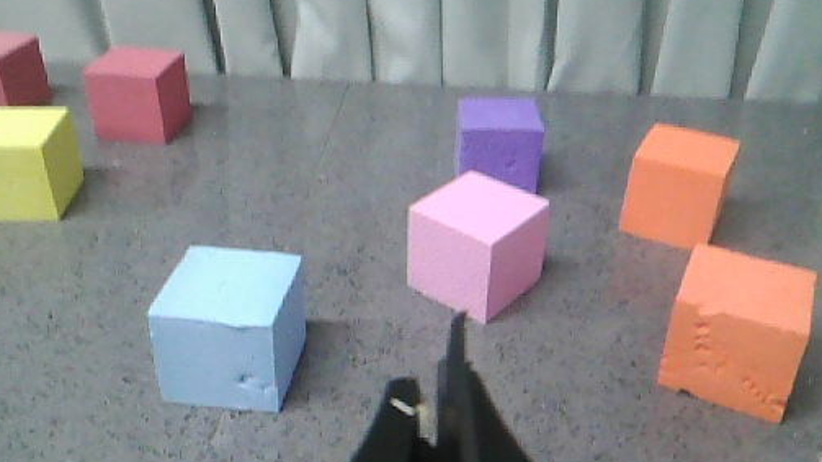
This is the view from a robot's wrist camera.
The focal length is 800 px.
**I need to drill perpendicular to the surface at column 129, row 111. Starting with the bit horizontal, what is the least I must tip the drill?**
2°

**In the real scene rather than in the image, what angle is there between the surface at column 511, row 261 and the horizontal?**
90°

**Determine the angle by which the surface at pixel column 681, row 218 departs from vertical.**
2°

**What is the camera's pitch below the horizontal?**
33°

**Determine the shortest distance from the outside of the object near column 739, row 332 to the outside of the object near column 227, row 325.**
0.189 metres

